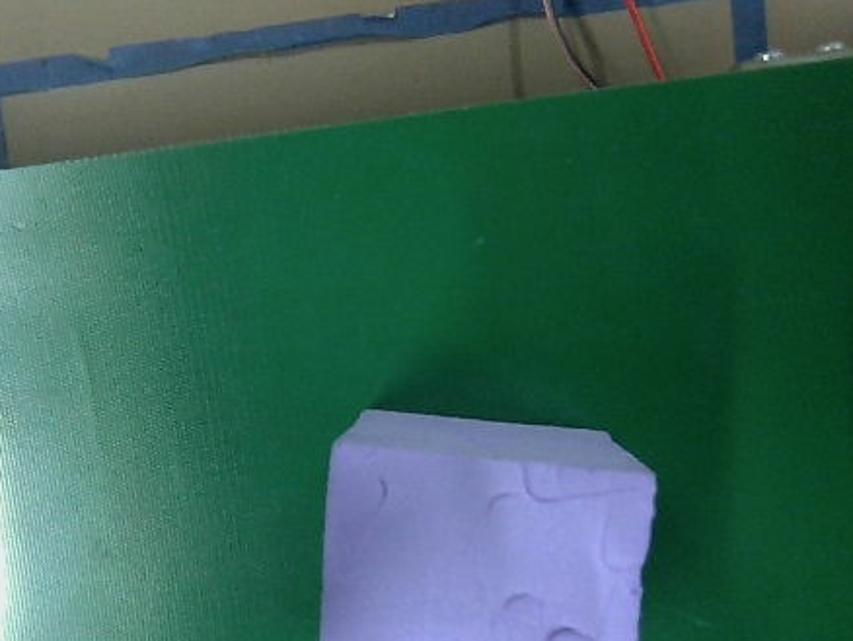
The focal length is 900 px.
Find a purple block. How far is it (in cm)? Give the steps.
Pixel: (485, 544)
Edges: (325, 583), (637, 617)
Size in pixels = sqrt((637 - 325)**2 + (617 - 583)**2) = 314 px
Physical size ~ 6.0 cm
Distance = focal length * physical size / size in pixels = 900 * 6.0 / 314 = 17.2 cm
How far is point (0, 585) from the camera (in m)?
0.225
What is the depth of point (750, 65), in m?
0.277
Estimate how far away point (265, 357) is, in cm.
21.6
